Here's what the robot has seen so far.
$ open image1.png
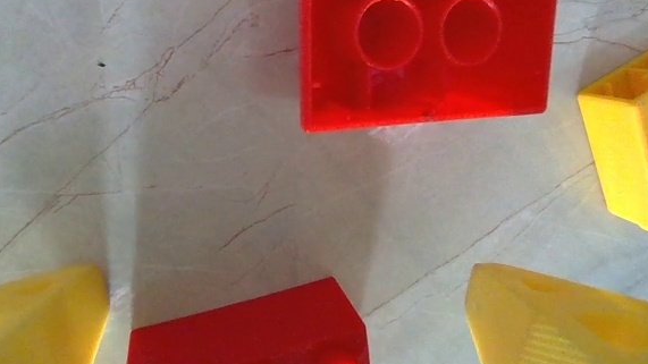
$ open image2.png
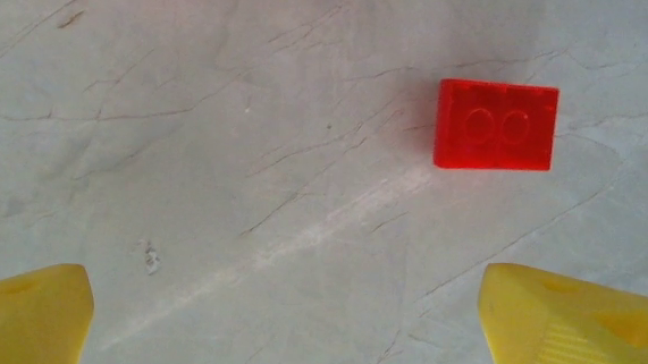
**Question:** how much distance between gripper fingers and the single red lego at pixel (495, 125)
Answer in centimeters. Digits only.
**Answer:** 10.9

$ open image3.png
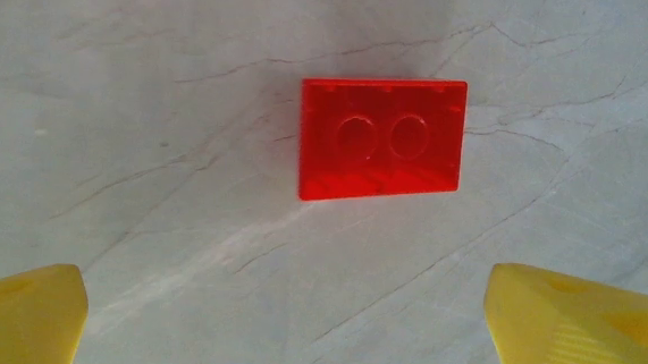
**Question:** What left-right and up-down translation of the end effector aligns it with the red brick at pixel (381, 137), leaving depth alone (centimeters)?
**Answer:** right: 2.6, up: 1.5

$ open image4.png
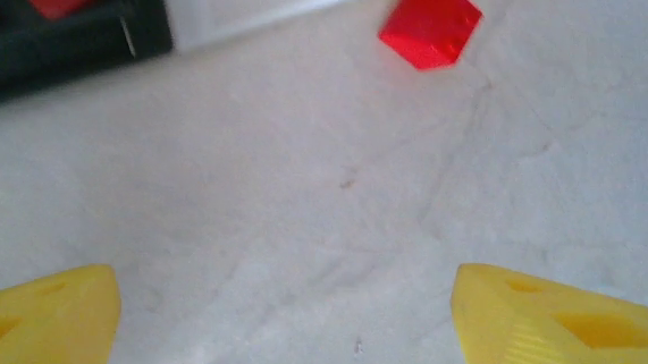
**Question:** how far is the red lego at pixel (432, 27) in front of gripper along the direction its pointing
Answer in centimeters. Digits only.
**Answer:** 14.2

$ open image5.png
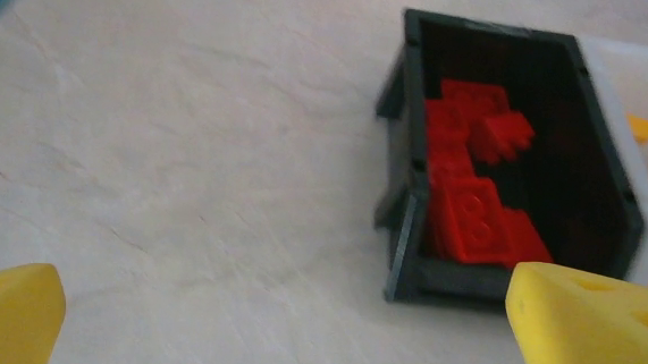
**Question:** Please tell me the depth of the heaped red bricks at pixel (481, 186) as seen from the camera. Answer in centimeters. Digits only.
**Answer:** 26.2

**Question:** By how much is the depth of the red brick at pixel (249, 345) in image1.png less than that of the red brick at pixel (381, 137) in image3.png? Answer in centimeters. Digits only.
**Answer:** 3.3

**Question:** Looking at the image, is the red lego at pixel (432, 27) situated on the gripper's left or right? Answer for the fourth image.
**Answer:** right

